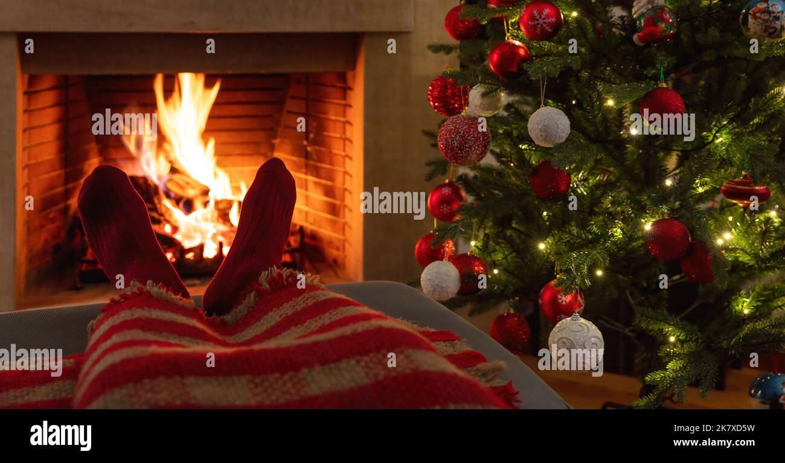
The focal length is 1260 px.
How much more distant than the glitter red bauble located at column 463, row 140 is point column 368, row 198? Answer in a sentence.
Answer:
The additional distance from the camera to point column 368, row 198, beyond the glitter red bauble located at column 463, row 140, is 0.47 metres.
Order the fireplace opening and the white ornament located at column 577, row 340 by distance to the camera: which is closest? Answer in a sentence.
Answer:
In the comparison between the fireplace opening and the white ornament located at column 577, row 340, the closer to the camera is the white ornament.
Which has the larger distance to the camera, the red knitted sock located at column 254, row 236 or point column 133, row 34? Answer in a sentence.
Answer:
Of the red knitted sock located at column 254, row 236 and point column 133, row 34, the camera is farther from point column 133, row 34.
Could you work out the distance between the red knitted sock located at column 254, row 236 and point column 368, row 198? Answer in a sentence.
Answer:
A straight line from the red knitted sock located at column 254, row 236 to point column 368, row 198 would be 0.80 metres long.
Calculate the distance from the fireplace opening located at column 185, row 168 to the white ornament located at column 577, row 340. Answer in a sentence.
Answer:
The fireplace opening located at column 185, row 168 and the white ornament located at column 577, row 340 sit about 1.09 metres from each other.
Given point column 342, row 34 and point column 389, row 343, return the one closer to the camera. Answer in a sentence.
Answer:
Point column 342, row 34 and point column 389, row 343 differ in depth, and the closer of them is point column 389, row 343.
